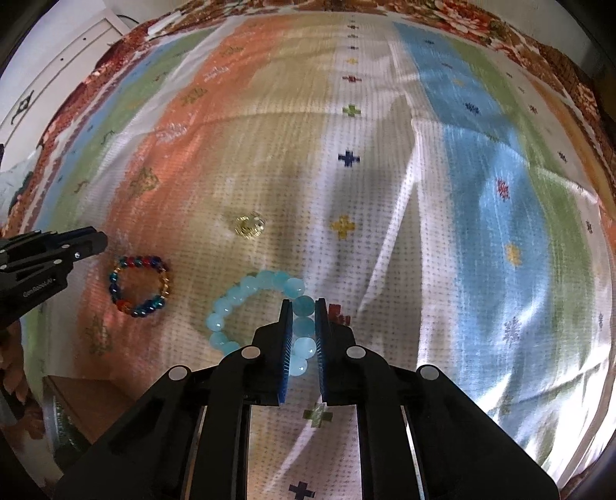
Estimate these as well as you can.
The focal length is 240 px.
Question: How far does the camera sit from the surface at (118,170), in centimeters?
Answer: 18.9 cm from the camera.

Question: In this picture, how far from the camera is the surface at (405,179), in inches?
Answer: The camera is 6.0 in from the surface at (405,179).

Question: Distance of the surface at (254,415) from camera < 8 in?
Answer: Yep

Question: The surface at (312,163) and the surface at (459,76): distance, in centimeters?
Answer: Around 27.4 cm.

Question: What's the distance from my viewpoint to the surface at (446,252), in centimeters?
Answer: Approximately 13.4 cm.

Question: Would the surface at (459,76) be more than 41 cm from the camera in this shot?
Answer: Nope

